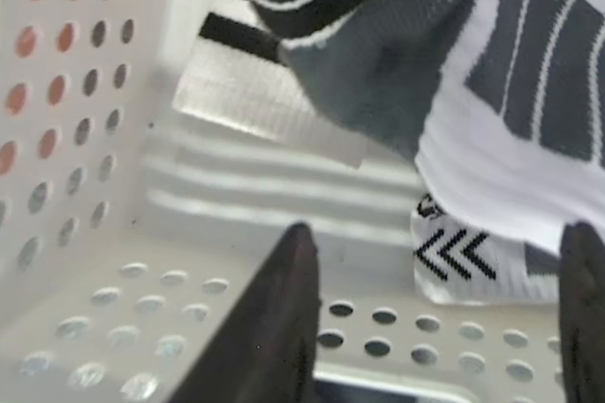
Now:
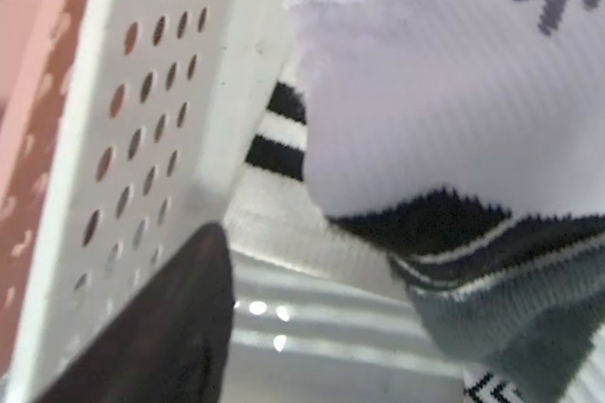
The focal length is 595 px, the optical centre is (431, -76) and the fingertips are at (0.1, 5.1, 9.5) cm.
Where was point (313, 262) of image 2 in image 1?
[259, 124]
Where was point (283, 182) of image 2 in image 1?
[233, 53]
